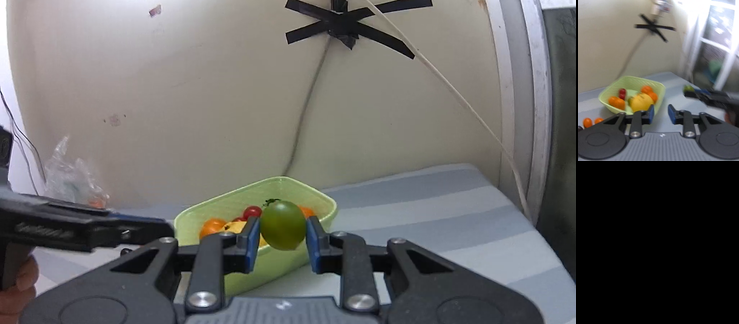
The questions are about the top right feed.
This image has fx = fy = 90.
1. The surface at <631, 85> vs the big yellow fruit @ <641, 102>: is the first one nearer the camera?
no
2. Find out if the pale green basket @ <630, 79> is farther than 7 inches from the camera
yes
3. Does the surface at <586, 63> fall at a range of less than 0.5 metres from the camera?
yes
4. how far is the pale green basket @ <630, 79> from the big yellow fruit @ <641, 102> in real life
162 millimetres
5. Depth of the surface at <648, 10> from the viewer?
314 millimetres
